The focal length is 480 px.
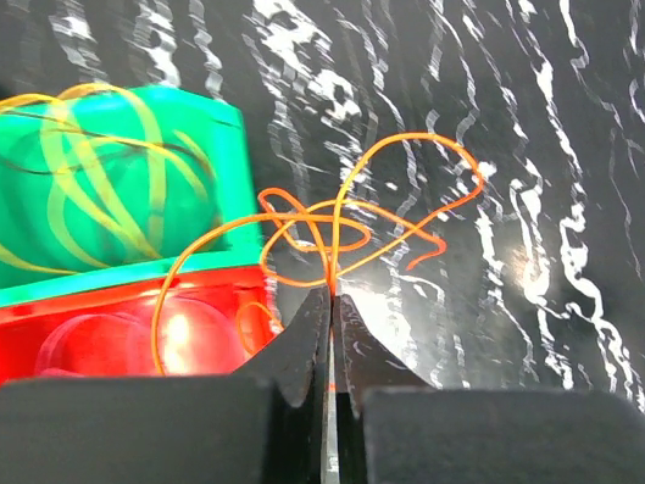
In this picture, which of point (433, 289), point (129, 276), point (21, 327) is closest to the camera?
point (129, 276)

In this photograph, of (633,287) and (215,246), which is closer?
(215,246)

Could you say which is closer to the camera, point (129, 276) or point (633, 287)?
point (129, 276)

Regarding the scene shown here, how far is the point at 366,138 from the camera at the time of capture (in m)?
0.393

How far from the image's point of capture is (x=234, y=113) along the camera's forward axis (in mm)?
354

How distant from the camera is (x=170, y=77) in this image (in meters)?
0.388

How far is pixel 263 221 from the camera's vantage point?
1.253 ft

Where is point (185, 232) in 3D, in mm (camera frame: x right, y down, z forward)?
(-106, -8, 374)

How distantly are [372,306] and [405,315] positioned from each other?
0.028m

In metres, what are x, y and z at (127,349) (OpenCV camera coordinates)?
(-0.147, 0.081, 0.364)

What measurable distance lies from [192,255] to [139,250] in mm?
91

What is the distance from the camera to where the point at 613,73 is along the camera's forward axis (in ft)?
1.349

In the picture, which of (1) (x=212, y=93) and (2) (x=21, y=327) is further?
(1) (x=212, y=93)

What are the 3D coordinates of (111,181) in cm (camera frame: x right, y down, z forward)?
(-16.3, -4.7, 37.3)

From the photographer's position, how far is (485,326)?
386 mm

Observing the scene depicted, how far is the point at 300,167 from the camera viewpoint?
0.387 m

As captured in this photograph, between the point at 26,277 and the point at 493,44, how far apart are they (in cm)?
40.9

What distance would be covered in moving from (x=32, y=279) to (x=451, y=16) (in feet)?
1.277

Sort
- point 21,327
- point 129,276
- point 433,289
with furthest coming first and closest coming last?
point 433,289, point 21,327, point 129,276

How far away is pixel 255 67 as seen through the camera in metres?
0.392

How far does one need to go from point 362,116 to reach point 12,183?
0.267m

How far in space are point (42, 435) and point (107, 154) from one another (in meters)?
0.379

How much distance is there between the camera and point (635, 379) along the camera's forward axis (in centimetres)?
38.9
